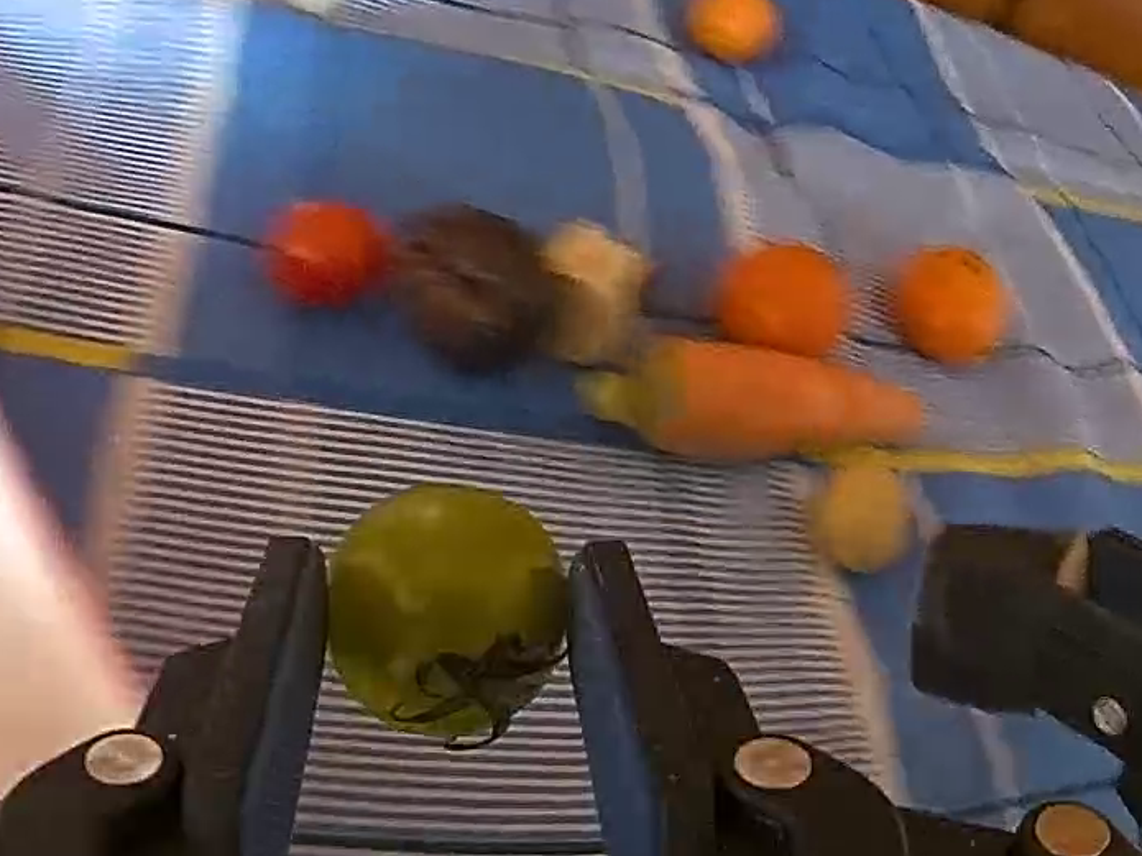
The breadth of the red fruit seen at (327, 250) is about 3.0 centimetres.
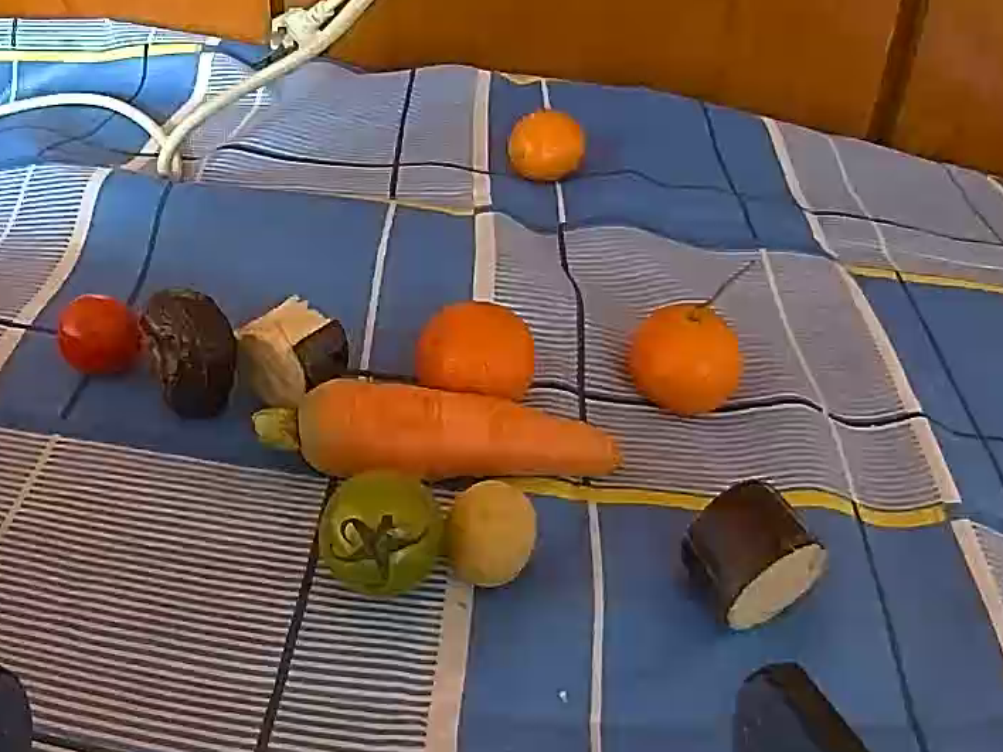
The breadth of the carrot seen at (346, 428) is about 2.5 centimetres.
